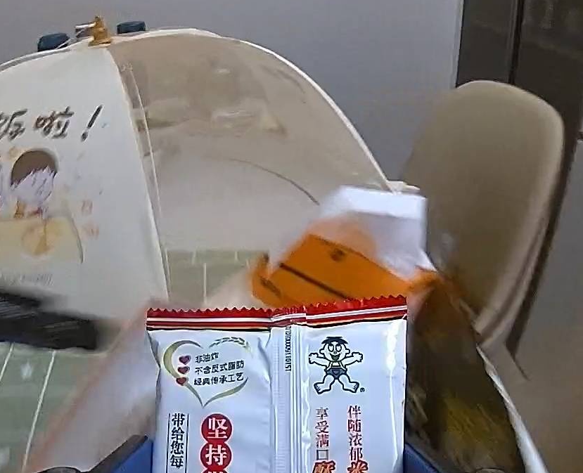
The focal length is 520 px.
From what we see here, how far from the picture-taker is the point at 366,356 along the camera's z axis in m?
0.134

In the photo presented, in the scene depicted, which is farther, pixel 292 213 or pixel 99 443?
pixel 292 213

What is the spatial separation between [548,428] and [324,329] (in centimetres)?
60.6

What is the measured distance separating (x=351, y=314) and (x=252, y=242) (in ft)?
1.591

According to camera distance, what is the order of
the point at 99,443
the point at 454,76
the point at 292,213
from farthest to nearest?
the point at 454,76 > the point at 292,213 > the point at 99,443

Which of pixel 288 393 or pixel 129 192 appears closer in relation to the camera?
pixel 288 393

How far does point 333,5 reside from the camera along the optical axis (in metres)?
1.856

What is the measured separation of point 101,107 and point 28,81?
11.3 cm

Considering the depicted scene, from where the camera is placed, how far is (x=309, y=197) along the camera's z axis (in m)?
0.713

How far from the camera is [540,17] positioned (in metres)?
1.363

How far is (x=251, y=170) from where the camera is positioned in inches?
28.59

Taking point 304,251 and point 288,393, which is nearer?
point 288,393

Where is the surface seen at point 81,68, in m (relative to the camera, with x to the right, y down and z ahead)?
(-0.214, -0.181, 0.495)

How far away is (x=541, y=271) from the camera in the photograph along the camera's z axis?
1.399 meters

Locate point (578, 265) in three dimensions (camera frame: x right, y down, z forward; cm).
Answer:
(75.4, 5.1, 123.1)

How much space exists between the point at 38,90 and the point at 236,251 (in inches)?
11.22

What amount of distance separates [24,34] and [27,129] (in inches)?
65.40

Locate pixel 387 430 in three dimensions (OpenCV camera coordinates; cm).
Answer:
(2.5, 4.9, 12.5)

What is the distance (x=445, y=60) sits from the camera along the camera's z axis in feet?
6.462

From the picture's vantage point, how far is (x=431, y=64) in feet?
6.483

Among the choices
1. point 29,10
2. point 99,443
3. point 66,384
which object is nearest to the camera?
point 99,443

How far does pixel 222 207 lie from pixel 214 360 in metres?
0.578

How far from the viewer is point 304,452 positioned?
121 mm
